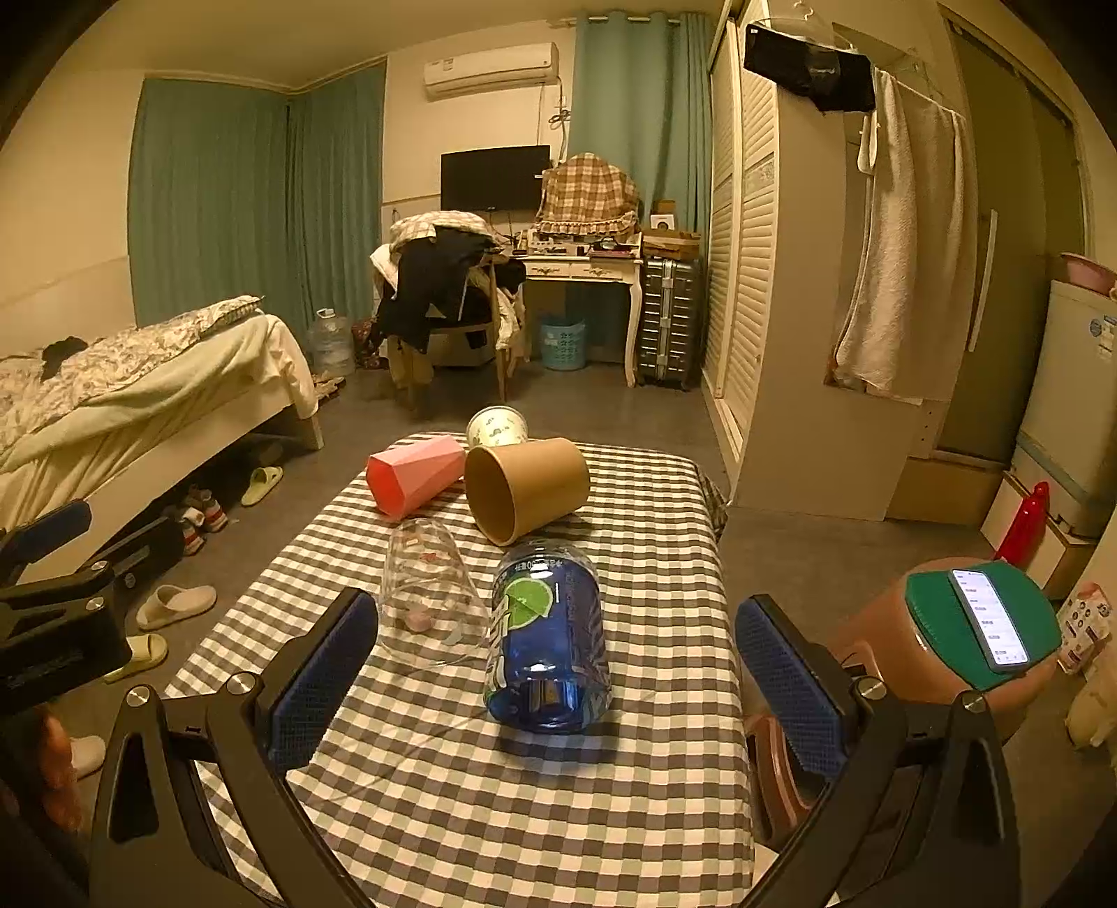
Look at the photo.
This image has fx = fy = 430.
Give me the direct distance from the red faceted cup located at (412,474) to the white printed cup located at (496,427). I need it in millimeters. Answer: ~107 millimeters.
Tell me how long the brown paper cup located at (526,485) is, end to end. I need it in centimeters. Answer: ~11.6 centimeters.
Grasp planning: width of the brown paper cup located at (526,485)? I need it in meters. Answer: ~0.075 meters.
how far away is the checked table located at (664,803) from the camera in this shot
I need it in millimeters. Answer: ~172 millimeters.
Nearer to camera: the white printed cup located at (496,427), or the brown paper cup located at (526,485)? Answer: The brown paper cup.
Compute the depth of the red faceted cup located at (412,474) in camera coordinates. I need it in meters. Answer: ~0.396 meters.
